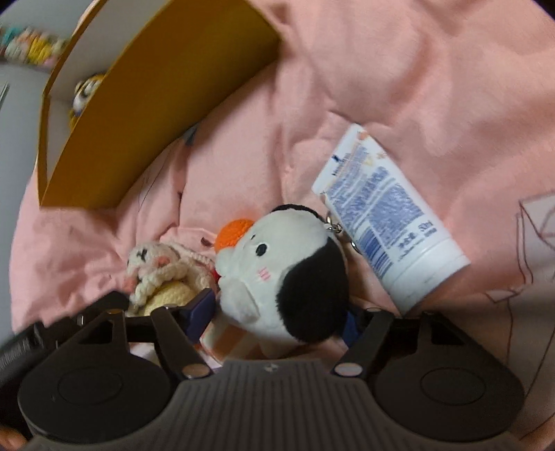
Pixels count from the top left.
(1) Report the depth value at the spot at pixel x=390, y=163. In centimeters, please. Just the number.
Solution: 12.1
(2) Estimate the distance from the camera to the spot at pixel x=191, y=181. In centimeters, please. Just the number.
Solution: 23.9
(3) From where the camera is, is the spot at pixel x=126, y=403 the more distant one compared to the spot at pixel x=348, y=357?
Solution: no
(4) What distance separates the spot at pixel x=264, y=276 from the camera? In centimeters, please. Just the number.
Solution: 12.0
